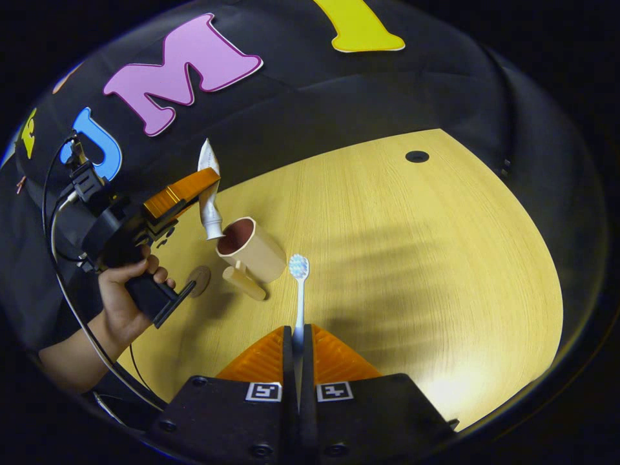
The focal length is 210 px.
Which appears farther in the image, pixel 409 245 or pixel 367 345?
pixel 409 245

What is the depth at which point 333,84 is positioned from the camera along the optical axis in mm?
337

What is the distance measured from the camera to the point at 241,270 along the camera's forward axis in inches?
10.82

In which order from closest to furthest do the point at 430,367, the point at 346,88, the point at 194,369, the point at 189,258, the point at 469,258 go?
the point at 430,367 → the point at 469,258 → the point at 194,369 → the point at 346,88 → the point at 189,258

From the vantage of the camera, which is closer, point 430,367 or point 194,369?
point 430,367

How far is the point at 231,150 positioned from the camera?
1.621ft

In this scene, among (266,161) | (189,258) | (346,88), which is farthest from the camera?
(266,161)

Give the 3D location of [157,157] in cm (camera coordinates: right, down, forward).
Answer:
(-44.0, -25.9, 45.1)

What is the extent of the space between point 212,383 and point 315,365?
5.4cm

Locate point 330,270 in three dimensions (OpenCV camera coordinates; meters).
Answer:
(0.031, 0.065, 0.311)

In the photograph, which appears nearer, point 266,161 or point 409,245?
point 409,245

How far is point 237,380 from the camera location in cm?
6.8

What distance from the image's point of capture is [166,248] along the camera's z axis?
23.64 inches

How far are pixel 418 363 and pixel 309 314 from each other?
0.17 metres

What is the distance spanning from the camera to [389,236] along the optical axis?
30.6 centimetres

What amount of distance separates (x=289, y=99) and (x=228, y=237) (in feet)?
1.18

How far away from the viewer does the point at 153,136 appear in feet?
1.25

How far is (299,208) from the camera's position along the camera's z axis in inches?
17.29

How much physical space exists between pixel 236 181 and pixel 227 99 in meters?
0.31

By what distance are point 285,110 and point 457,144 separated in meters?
0.42

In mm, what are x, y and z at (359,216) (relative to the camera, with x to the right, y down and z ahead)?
(87, -33, 357)

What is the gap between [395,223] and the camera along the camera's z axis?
31.6 cm
